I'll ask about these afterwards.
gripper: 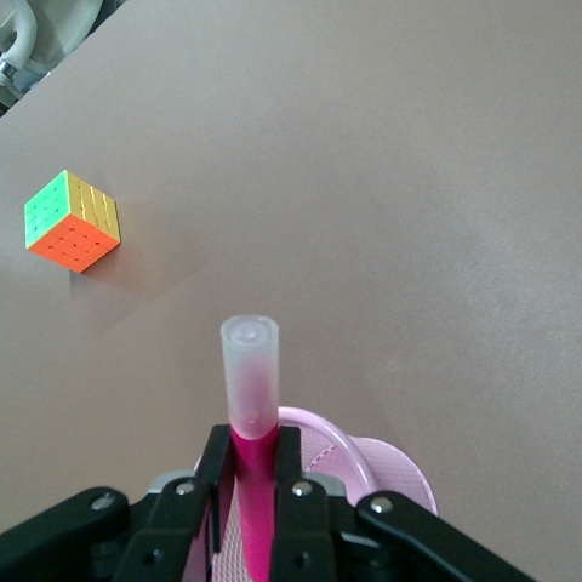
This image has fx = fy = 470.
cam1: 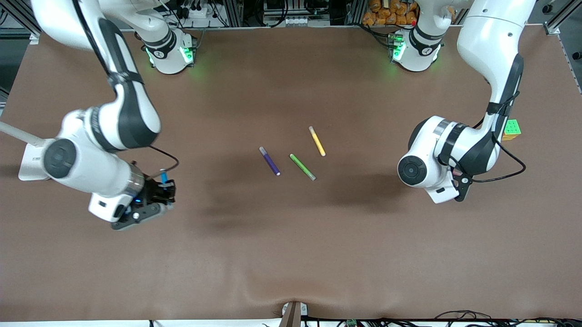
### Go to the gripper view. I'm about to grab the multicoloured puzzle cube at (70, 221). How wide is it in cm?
Approx. 8.8 cm.

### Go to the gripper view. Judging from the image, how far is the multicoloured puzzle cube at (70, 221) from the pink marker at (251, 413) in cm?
Approx. 33.8 cm.

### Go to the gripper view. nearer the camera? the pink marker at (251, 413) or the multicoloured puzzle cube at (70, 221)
The pink marker.

